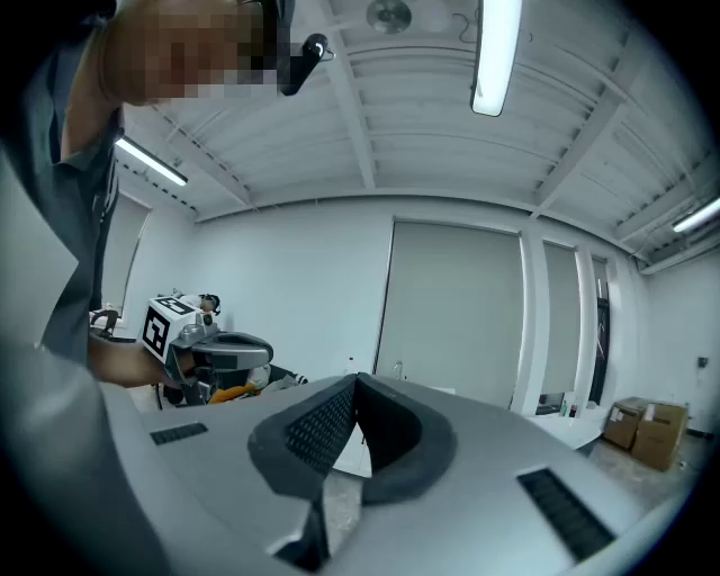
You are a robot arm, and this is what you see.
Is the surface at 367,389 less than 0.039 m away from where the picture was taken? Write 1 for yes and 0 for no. 0
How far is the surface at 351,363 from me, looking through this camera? 1.54 m
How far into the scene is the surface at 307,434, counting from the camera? 0.06 m
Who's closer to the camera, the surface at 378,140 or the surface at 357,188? the surface at 378,140
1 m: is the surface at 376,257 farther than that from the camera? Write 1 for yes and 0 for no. 1
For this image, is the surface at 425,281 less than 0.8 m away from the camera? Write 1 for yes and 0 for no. 0
